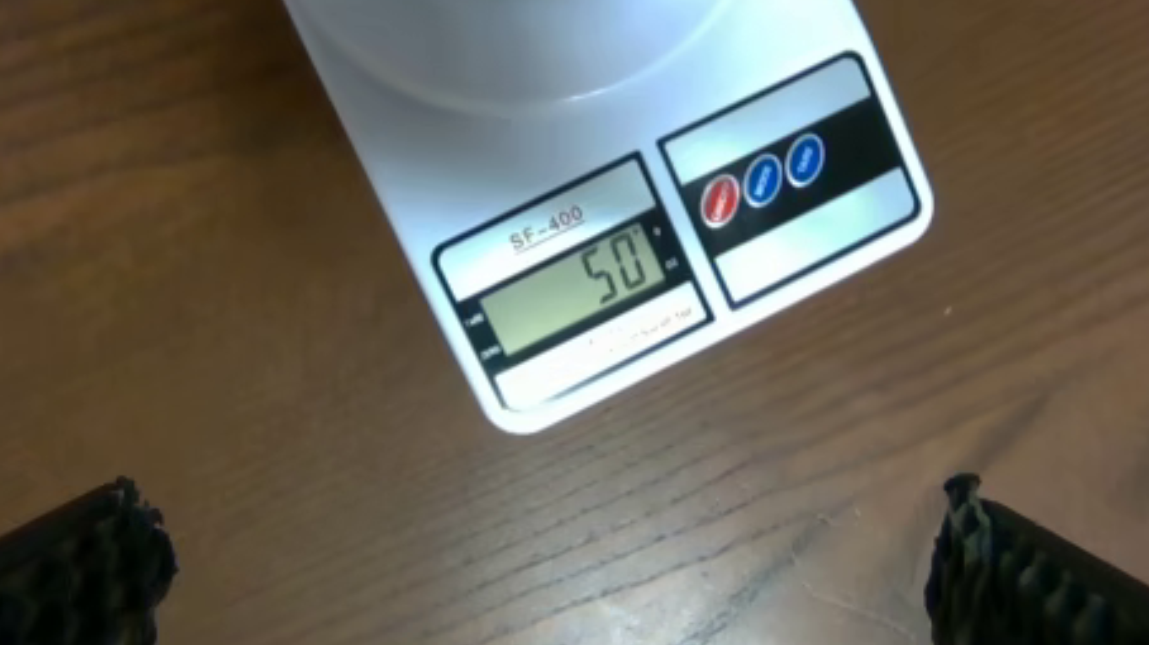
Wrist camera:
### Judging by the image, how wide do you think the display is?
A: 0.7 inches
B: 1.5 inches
A

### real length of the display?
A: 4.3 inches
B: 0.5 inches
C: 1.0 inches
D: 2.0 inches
D

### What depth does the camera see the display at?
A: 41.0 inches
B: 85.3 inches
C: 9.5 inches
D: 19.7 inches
C

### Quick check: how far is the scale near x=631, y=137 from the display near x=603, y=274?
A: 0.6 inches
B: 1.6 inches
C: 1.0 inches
B

